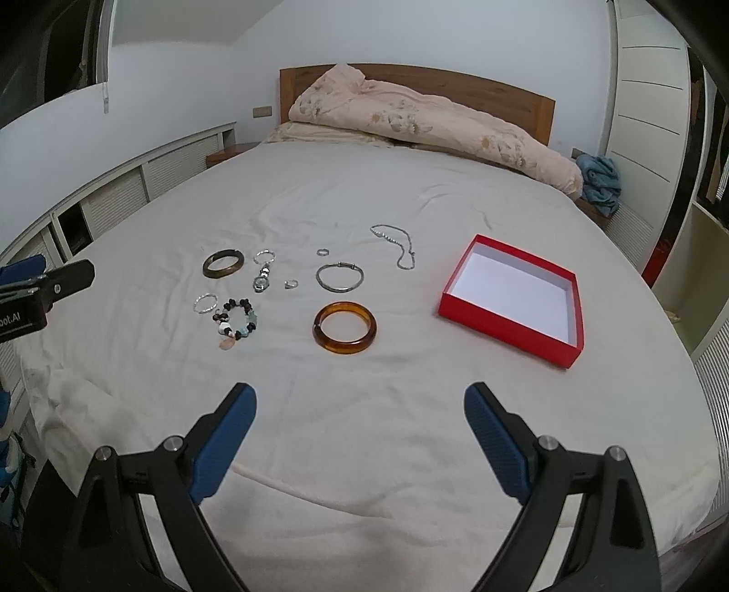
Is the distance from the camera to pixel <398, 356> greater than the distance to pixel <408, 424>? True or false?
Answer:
true
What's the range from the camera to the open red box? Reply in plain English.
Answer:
The camera is 374 millimetres from the open red box.
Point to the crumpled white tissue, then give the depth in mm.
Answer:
I don't see a crumpled white tissue.
